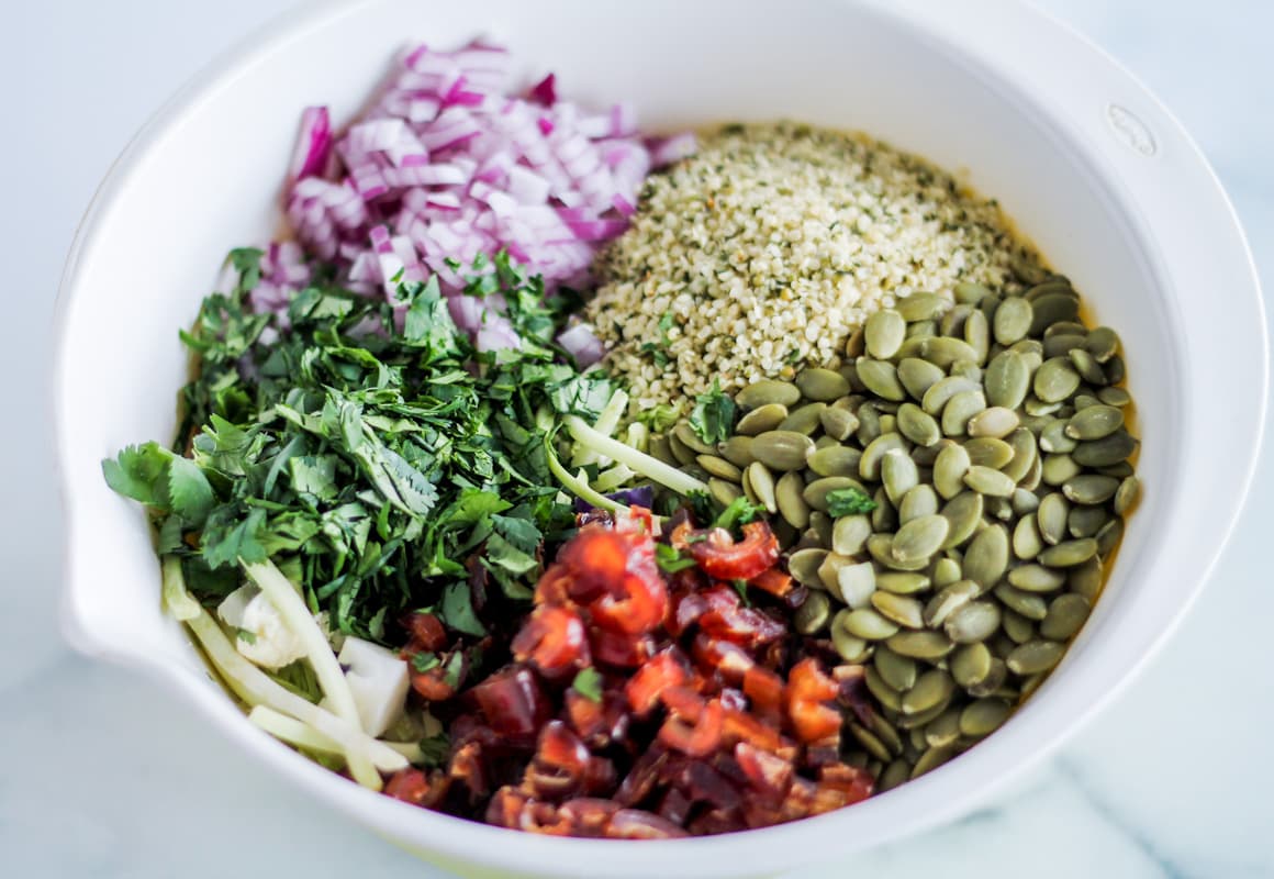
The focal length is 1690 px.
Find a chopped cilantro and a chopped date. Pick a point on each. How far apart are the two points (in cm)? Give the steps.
Chopped cilantro: pixel (366, 447), depth ≈ 32.7 cm
Chopped date: pixel (654, 702), depth ≈ 30.4 cm
Difference in the image plane ≈ 7.2 cm
Depth difference = 32.7 - 30.4 = 2.3 cm
Straight-line distance = √(difference in the image plane² + depth difference²) = √(7.2² + 2.3²) = 7.6 cm
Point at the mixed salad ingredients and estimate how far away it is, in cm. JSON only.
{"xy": [630, 464], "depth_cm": 34.7}
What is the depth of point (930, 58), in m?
0.368
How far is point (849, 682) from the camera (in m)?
0.317
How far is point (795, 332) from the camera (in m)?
0.350
